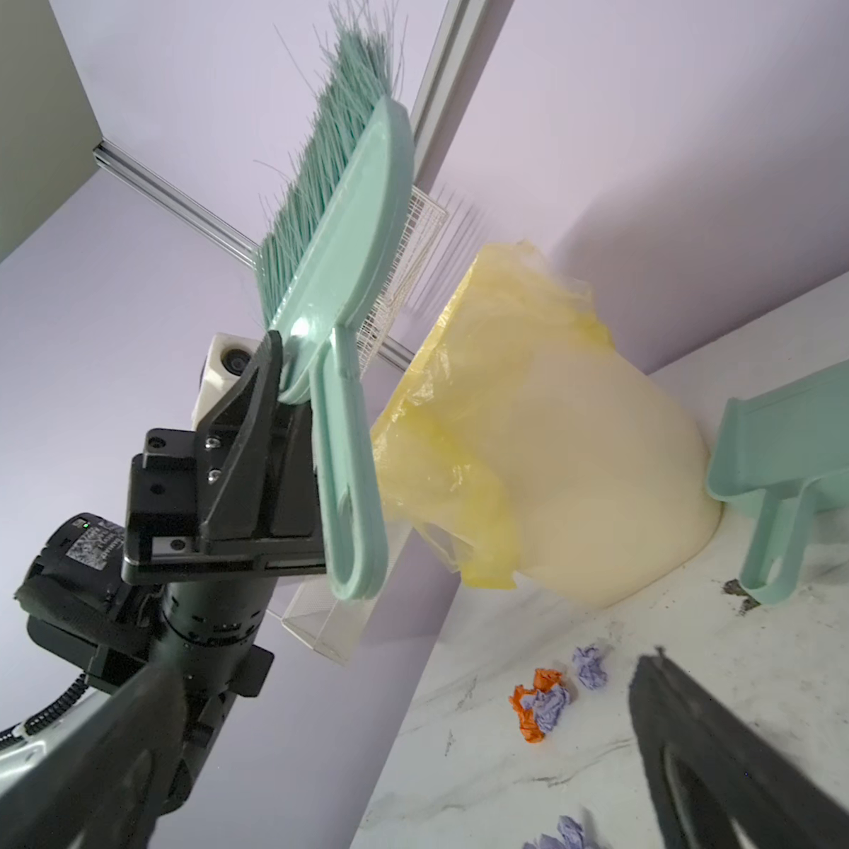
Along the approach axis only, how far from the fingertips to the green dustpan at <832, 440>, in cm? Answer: 22.5 centimetres
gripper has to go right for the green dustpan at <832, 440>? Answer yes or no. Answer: yes
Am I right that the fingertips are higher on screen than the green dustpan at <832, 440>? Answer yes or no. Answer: no
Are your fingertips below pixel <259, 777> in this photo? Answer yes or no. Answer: no
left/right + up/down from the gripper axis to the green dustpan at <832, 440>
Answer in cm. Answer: right 30.6 centimetres; down 8.0 centimetres
